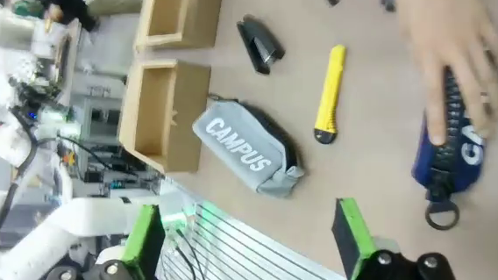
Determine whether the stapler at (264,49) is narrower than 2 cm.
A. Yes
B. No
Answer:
B
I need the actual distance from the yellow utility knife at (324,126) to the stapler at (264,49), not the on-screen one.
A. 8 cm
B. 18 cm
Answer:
B
